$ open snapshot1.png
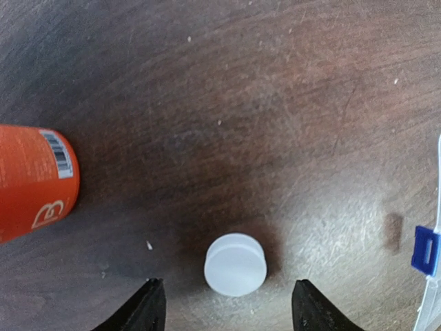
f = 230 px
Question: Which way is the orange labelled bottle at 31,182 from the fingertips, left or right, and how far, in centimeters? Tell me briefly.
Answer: 8.0 centimetres to the left, approximately.

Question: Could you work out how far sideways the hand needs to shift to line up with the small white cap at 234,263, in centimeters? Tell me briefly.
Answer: 0.2 centimetres to the right, approximately.

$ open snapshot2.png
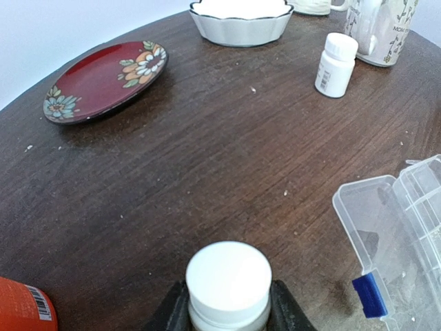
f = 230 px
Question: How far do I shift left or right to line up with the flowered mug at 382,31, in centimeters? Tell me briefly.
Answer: From here, 18.3 centimetres to the right.

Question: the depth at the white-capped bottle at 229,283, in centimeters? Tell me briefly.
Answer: 6.9 centimetres or so.

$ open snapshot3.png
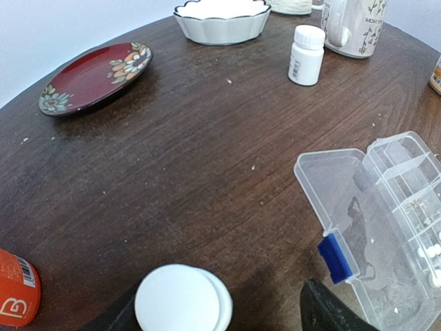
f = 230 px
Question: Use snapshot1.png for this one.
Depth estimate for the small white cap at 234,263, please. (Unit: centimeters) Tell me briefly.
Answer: Around 9.7 centimetres.

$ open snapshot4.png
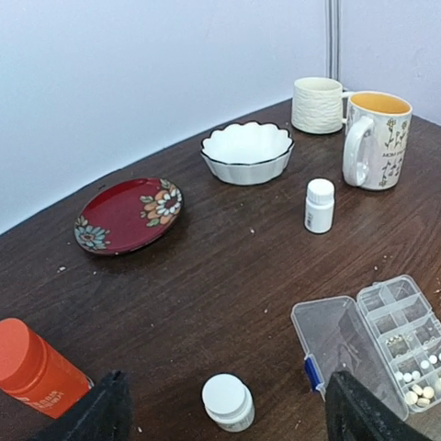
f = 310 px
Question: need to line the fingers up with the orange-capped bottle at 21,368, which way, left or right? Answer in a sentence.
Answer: I'm going with left.

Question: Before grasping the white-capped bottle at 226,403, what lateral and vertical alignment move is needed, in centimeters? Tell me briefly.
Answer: 0.2 centimetres to the left and 8.7 centimetres down.

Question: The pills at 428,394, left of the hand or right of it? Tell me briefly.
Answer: Right for the pills at 428,394.

